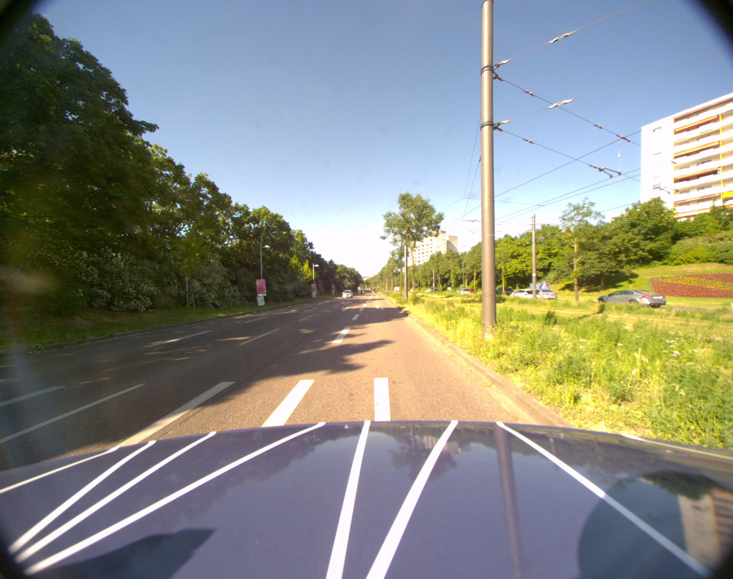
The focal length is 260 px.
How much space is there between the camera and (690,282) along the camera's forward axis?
29.4 meters

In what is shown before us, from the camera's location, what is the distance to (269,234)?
92.8ft

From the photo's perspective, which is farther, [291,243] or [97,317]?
[291,243]

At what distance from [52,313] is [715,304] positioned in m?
45.0

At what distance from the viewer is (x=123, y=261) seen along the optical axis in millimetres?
16683

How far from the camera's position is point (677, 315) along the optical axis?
11611 mm

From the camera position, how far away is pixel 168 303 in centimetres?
1722

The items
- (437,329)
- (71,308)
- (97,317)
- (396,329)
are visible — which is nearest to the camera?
(437,329)

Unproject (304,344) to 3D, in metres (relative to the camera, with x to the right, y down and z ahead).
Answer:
(-2.06, 1.68, 8.33)

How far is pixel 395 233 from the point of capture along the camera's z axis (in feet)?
66.3

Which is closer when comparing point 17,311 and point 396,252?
point 17,311

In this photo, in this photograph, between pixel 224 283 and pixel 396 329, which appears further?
pixel 224 283

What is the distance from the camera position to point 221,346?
8.47 metres

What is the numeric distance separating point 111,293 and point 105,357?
9.58 m

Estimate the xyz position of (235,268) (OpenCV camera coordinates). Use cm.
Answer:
(-1448, -258, 2813)

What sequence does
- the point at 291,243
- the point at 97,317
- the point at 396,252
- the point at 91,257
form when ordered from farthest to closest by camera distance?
the point at 396,252 → the point at 291,243 → the point at 91,257 → the point at 97,317

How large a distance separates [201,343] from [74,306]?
798cm

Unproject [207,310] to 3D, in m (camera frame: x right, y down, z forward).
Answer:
(-12.22, 1.40, 19.64)

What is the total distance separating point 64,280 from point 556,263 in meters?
57.4

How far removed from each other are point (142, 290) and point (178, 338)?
8.44m

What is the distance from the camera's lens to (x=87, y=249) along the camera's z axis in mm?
12467

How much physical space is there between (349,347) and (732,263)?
50.0m

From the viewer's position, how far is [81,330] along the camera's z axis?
37.1ft
